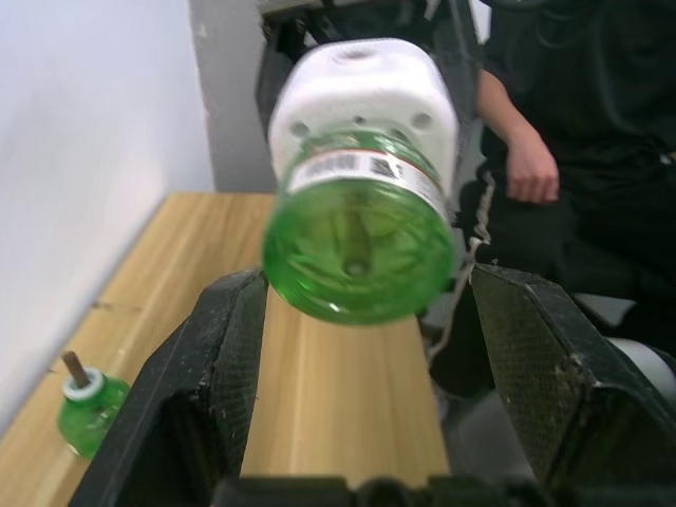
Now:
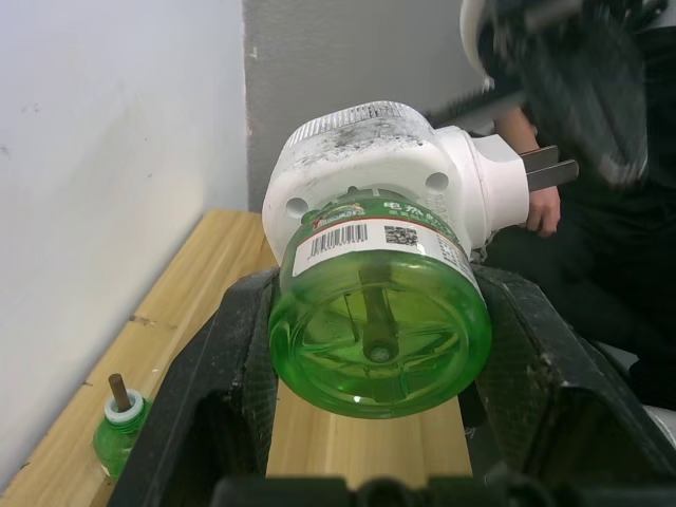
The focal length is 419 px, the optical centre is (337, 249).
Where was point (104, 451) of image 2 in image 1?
[70, 432]
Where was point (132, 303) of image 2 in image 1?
[94, 291]
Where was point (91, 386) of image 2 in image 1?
[56, 373]
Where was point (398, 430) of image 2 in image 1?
[365, 385]
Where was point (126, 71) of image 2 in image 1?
[57, 51]
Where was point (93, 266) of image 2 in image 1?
[46, 253]
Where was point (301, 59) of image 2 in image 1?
[251, 34]
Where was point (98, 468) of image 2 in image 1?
[66, 448]
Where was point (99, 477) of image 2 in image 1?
[68, 457]
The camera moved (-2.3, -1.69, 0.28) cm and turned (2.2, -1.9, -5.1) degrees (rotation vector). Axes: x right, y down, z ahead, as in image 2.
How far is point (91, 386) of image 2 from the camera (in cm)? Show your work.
Match in image 1: (56, 373)
Lens distortion: small
Without the rotation = (56, 373) rotated by (-2.2, 1.9, 5.1) degrees = (62, 363)
Parallax in x = 62 - 91 = -29 px
Pixels from centre = 62 - 337 = -275 px
Depth = (focal length * move right - pixels from centre * move ahead) / parallax = (419 * (-2.3) - (-275) * 0.28) / (-29) = (-963.7 - (-77)) / (-29) = -886.7 / (-29) = 30.6 cm
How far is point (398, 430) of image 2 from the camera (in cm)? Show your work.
Match in image 1: (365, 385)
Lens distortion: small
Without the rotation = (365, 385) rotated by (-2.2, 1.9, 5.1) degrees = (366, 406)
Parallax in x = 366 - 398 = -32 px
Pixels from centre = 366 - 337 = 29 px
Depth = (focal length * move right - pixels from centre * move ahead) / parallax = (419 * (-2.3) - 29 * 0.28) / (-32) = (-963.7 - 8.12) / (-32) = -971.82 / (-32) = 30.4 cm
